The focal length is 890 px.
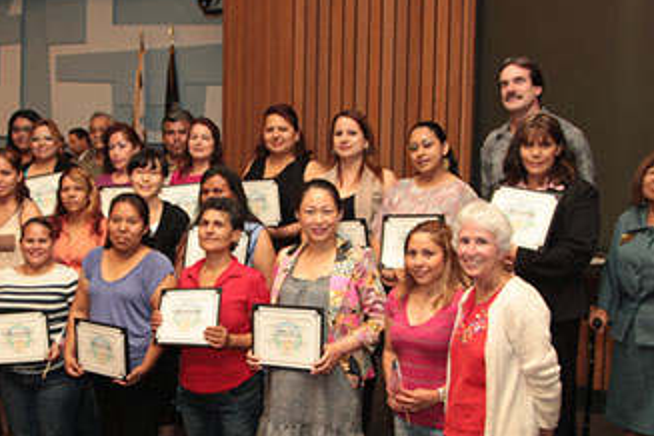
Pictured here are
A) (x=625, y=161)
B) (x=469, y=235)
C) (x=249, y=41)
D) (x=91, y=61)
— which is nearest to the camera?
(x=469, y=235)

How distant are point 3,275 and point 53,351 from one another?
395 millimetres

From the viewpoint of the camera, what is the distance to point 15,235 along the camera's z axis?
3.98 metres

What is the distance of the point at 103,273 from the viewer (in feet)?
11.4

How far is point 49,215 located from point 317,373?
6.08 ft

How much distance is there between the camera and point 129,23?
915cm

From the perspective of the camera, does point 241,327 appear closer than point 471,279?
No

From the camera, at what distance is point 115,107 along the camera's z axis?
924 cm

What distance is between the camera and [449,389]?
8.66 ft

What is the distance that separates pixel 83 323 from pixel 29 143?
2211mm

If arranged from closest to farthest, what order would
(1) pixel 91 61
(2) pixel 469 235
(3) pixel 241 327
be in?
(2) pixel 469 235, (3) pixel 241 327, (1) pixel 91 61

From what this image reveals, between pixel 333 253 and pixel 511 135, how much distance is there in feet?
3.85

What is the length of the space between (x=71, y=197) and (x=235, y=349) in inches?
45.3

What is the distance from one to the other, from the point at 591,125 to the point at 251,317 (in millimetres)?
2920

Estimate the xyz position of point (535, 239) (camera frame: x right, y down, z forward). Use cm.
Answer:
(70, 7, 313)

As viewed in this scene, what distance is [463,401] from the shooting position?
2.58 metres

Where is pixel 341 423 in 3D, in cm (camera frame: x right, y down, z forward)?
(5, 70, 304)

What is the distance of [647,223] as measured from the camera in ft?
10.9

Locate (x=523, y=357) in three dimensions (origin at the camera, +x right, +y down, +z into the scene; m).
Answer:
(0.52, 0.38, 2.47)

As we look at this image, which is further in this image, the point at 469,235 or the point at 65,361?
the point at 65,361

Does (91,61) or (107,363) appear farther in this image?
(91,61)

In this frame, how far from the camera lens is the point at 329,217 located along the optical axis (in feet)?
9.97

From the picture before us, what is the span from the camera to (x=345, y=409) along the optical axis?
3.05 meters
